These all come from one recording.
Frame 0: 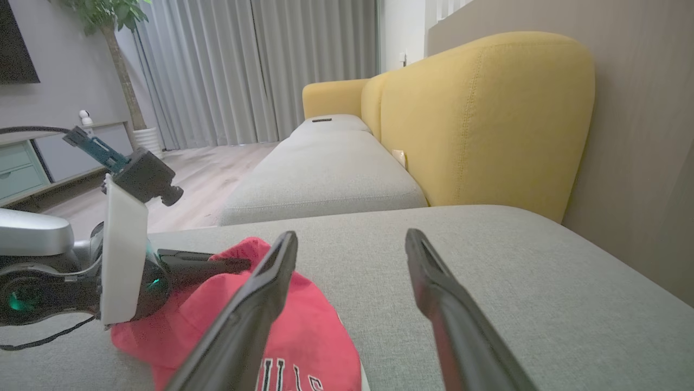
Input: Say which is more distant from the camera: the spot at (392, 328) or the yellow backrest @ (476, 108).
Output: The yellow backrest @ (476, 108).
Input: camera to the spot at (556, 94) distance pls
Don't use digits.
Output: Fifty-two centimetres.
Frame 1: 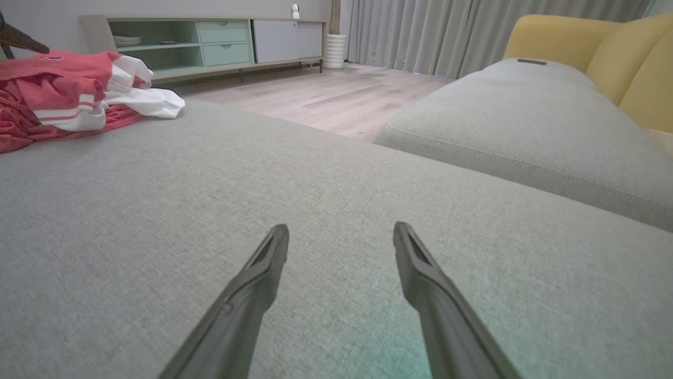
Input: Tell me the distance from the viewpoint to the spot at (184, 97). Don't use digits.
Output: One hundred eighty-five centimetres.
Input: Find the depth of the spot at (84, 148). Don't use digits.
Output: Twenty-six centimetres.
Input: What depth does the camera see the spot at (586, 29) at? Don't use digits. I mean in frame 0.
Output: Fifty-seven centimetres.
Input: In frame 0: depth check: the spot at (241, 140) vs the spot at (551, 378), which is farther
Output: The spot at (241, 140).
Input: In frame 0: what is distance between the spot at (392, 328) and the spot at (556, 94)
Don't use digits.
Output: Fifty-nine centimetres.
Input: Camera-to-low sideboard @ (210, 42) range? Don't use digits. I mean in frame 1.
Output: One hundred eighty-six centimetres.
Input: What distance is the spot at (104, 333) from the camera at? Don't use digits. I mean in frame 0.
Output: Twenty-six centimetres.
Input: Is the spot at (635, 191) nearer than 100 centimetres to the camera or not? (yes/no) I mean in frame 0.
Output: Yes.
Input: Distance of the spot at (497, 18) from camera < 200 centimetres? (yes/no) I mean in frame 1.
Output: No.
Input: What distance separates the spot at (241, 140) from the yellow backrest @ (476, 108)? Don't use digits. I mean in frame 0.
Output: Three hundred eighty centimetres.
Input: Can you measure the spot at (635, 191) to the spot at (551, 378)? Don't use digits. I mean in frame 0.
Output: Fifty-four centimetres.
